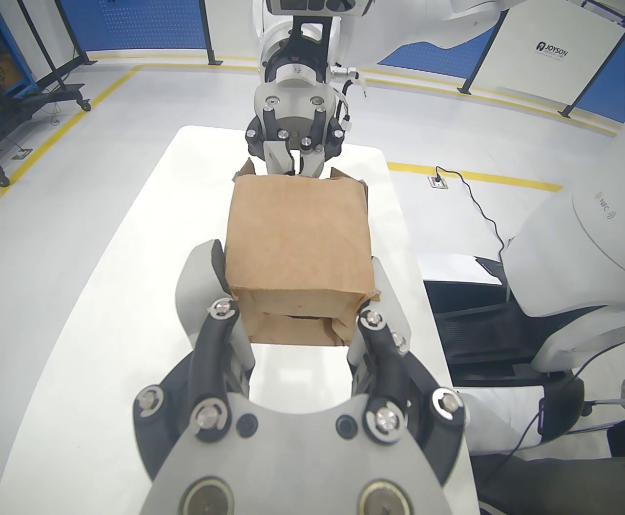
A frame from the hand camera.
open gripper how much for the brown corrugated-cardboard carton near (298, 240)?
~0.065 m

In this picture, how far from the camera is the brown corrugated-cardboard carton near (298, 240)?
~0.108 m

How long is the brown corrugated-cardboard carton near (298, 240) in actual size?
~0.095 m

